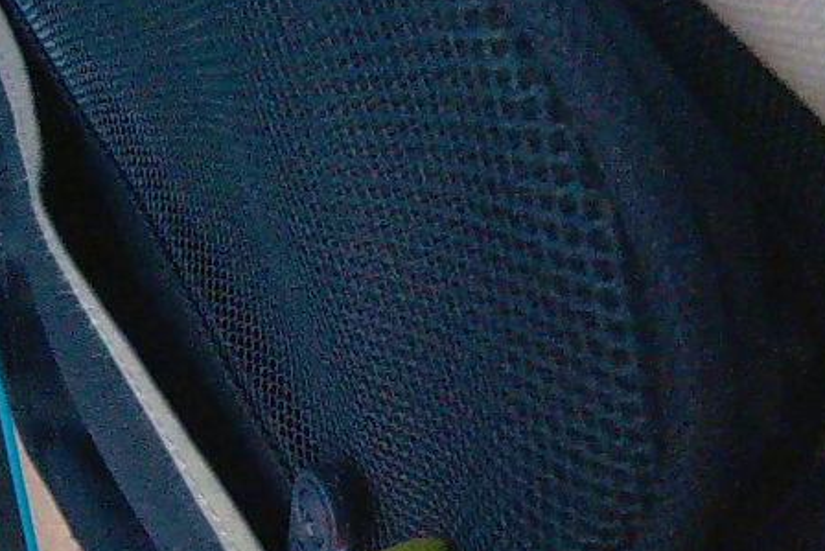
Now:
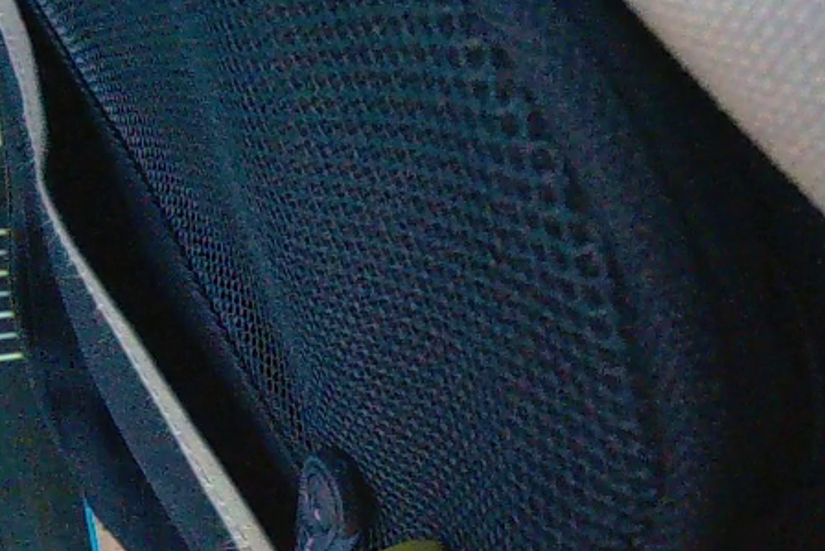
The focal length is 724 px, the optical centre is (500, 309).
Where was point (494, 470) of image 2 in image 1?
moved
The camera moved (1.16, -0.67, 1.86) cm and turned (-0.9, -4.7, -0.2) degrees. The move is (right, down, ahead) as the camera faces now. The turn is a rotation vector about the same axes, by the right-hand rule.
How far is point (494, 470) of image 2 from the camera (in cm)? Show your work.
In image 1: it moved, so can't triangulate
Estimated depth ≈ 8.2 cm
